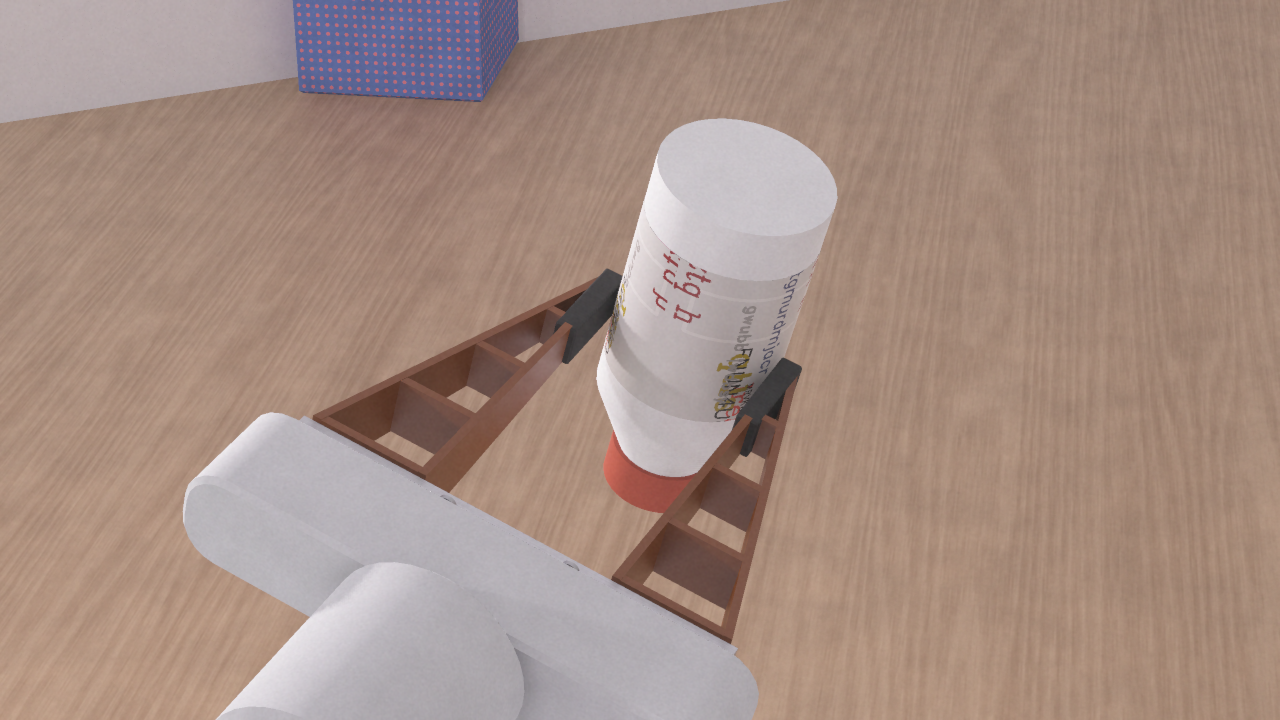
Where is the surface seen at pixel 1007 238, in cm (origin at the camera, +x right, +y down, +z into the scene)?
(40.3, -13.3, 283.8)

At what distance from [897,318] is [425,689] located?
2.128 meters

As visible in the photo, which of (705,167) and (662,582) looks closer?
(705,167)

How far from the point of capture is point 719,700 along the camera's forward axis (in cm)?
58.8

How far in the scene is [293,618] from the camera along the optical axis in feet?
7.081

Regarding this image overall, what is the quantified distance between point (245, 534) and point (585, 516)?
1.700 m

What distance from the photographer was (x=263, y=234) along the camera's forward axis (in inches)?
112.72

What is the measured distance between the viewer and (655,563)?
643 millimetres

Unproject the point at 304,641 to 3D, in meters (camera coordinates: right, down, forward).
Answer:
(-0.073, 0.062, 0.567)

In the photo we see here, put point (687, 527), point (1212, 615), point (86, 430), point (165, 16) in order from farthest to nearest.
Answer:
point (165, 16) > point (86, 430) > point (1212, 615) > point (687, 527)

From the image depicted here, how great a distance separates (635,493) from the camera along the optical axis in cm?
72.4

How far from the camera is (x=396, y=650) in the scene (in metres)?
0.561

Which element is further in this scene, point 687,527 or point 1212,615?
point 1212,615

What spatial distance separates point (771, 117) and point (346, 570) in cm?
260.1

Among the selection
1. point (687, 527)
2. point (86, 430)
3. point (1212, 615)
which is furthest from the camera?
point (86, 430)

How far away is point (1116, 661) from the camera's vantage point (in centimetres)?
209.1

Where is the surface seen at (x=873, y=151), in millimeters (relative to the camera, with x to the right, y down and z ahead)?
(276, -247, 3066)

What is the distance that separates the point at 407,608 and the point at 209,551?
0.231 feet

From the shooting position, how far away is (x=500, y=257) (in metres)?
2.804

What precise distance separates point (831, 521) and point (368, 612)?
1.742 metres

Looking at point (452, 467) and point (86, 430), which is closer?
point (452, 467)

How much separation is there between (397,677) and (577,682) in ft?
0.152

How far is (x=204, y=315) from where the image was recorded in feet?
8.792
